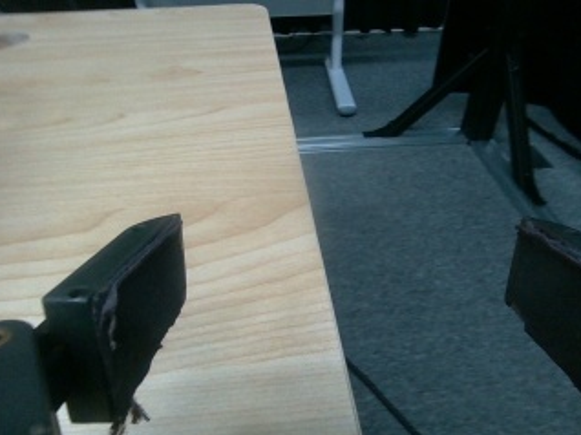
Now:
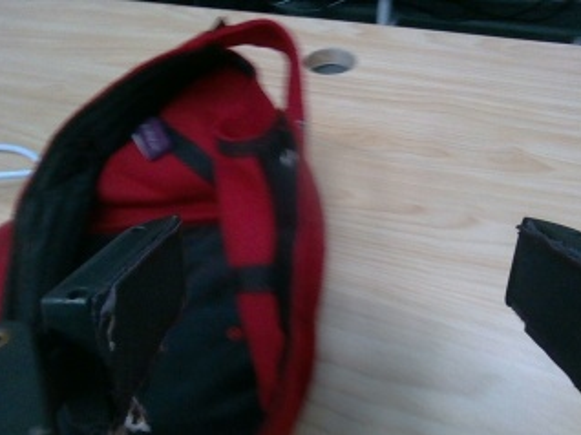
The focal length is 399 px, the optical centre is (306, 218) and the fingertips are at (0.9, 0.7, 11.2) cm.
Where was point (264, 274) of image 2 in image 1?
out of view
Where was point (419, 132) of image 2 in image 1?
[82, 71]
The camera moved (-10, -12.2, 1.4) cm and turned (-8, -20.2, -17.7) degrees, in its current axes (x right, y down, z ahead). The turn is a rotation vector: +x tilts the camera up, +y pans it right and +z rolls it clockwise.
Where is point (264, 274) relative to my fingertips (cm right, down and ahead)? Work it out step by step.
Same point in image 1: out of view, so can't triangulate
Depth: about 20.0 cm
Right of the camera = (x - centre x) * depth / focal length = (264 - 306) * 20.0 / 399 = -2.1 cm
Down from the camera = (y - centre y) * depth / focal length = (274 - 218) * 20.0 / 399 = 2.8 cm
Offset = (right, down, depth) - fingertips = (-2.1, 2.8, 20.0) - (0.9, 0.7, 11.2) = (-3.0, 2.1, 8.8) cm
Between the fingers? no
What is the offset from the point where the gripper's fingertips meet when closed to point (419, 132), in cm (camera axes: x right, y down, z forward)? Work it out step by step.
Same point in image 1: (82, 71)
Lens distortion: small
Without the rotation = (82, 71) rotated by (8, 20.2, 17.7) degrees = (290, -16)
Shift in y = -16 - 132 = -148 px
Pixels from centre = -16 - 218 = -234 px
Depth = (focal length * move down - pixels from centre * move ahead) / shift = (399 * (-12.2) - (-234) * 1.4) / (-148) = (-4867.8 - (-327.6)) / (-148) = -4540.2 / (-148) = 30.7 cm
Right of the camera = (x - centre x) * depth / focal length = (419 - 306) * 30.7 / 399 = 8.7 cm
Down from the camera = (y - centre y) * depth / focal length = (132 - 218) * 30.7 / 399 = -6.6 cm
Offset = (right, down, depth) - fingertips = (8.7, -6.6, 30.7) - (0.9, 0.7, 11.2) = (7.8, -7.3, 19.5) cm
Between the fingers? no
